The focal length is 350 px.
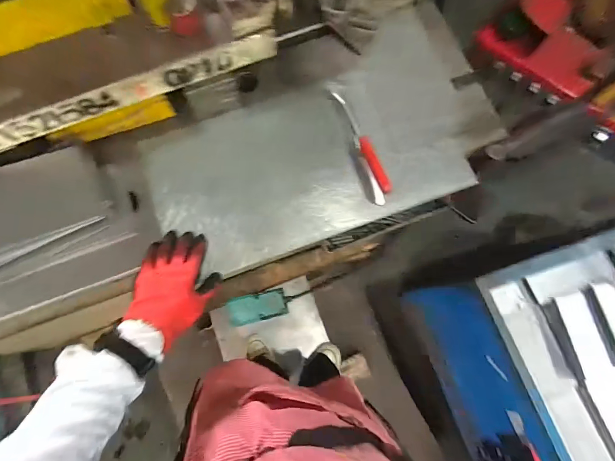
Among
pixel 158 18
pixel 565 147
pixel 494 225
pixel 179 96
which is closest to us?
pixel 158 18

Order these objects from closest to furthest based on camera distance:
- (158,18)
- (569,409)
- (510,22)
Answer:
(158,18) → (510,22) → (569,409)

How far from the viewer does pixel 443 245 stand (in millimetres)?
1529

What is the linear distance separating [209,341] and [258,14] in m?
1.124

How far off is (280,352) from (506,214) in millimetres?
1235

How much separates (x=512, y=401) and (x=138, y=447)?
1.363m

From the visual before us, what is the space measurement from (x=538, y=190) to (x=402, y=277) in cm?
66.7

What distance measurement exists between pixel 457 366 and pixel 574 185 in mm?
804

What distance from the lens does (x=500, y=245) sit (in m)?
1.757

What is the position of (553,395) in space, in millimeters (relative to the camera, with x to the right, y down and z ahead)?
(868, 586, 1290)

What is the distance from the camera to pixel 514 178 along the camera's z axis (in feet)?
5.400

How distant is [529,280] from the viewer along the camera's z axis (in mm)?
1228

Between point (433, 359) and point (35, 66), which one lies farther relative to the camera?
point (433, 359)

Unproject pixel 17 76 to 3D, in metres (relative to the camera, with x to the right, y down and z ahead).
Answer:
(-0.395, -0.210, 0.444)

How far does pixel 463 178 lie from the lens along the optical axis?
554mm

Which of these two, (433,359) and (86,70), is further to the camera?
(433,359)

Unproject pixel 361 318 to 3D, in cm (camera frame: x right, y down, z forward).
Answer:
(21.2, 35.0, 139.4)

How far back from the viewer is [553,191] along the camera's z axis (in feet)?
4.779

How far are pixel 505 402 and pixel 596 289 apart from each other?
1.534 feet

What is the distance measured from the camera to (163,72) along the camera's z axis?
1.507 ft

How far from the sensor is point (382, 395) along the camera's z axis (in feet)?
4.201

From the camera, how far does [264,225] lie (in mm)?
544
